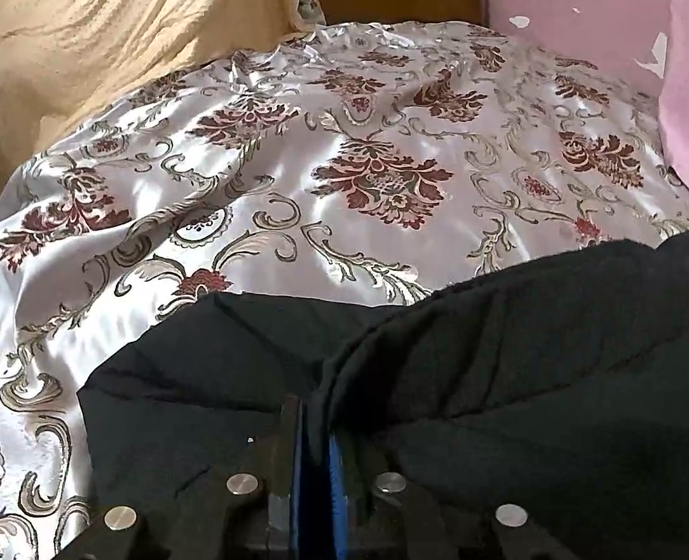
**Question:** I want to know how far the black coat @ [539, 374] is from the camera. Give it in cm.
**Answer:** 14.9

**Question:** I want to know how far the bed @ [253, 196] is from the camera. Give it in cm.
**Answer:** 38.0

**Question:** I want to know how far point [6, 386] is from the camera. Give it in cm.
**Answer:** 19.4

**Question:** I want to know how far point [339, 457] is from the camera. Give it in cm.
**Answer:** 8.6

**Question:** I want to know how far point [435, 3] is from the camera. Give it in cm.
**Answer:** 122.5

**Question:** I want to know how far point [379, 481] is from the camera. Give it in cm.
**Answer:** 7.6

